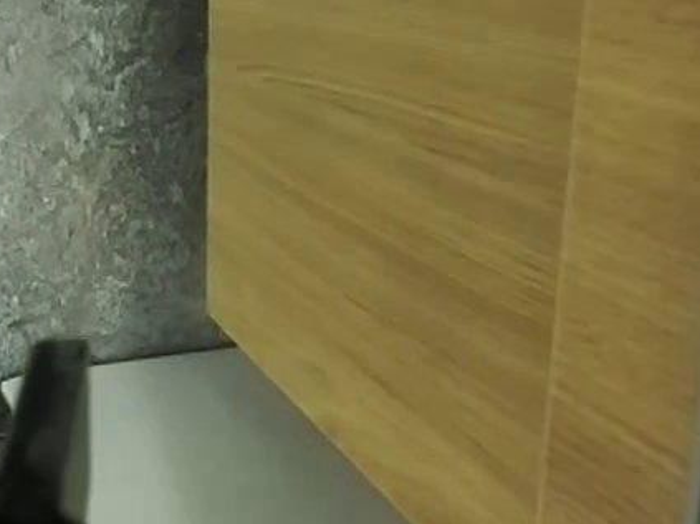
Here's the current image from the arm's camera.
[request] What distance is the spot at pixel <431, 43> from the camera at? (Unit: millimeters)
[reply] 537
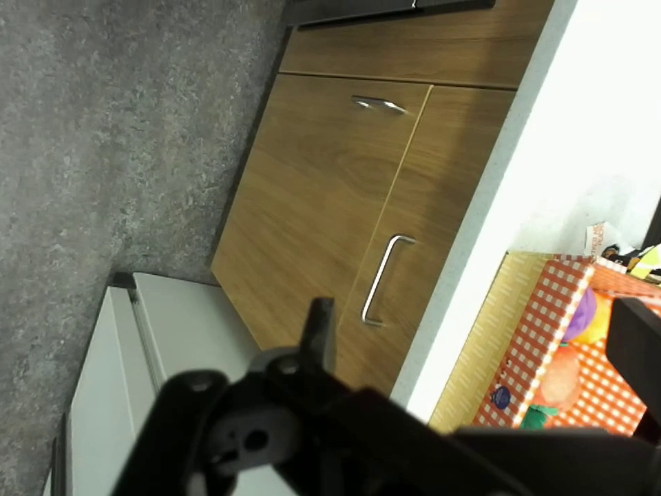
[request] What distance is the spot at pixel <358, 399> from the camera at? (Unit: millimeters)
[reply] 96
